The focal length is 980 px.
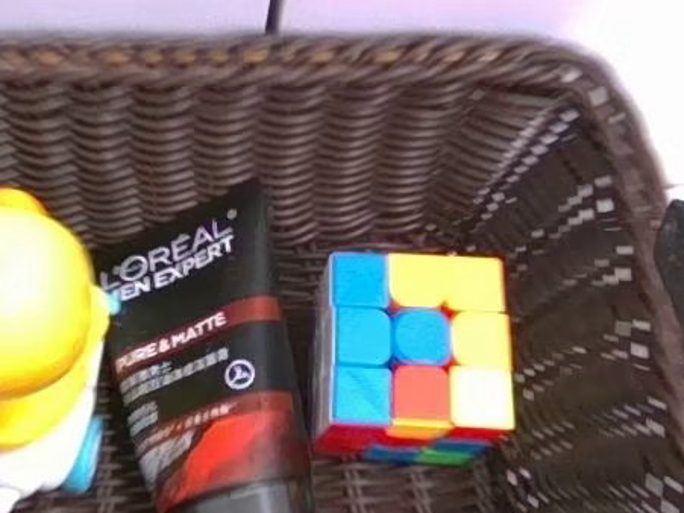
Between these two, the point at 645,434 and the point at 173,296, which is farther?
the point at 173,296

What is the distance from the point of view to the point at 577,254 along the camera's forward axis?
32.9cm

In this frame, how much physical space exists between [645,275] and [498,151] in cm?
7.2

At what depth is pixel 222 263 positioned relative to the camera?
0.323 meters

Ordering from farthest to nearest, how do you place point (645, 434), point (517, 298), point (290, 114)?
point (517, 298) > point (290, 114) > point (645, 434)

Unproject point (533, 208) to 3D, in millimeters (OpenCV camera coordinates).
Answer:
(65, -17, 347)

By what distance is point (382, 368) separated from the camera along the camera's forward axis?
317 millimetres

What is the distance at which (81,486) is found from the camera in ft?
1.026

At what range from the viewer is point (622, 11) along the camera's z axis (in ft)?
1.054

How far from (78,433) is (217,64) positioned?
12.4 cm

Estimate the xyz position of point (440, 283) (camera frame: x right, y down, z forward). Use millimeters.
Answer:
(32, 9, 331)

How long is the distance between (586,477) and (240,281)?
126 mm

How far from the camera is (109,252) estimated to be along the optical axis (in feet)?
1.113

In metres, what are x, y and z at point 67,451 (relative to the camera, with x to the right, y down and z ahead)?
(-0.087, 0.061, 0.301)

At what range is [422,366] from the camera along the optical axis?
0.321 meters

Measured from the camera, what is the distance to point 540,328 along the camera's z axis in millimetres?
344

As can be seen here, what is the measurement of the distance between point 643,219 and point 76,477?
0.638 feet

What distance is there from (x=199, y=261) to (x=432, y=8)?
0.364ft

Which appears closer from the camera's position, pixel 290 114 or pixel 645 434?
pixel 645 434

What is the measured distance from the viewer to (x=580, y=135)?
32.4 centimetres

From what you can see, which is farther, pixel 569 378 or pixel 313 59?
pixel 569 378

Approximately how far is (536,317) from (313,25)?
0.126 m

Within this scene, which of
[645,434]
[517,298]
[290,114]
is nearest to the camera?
[645,434]
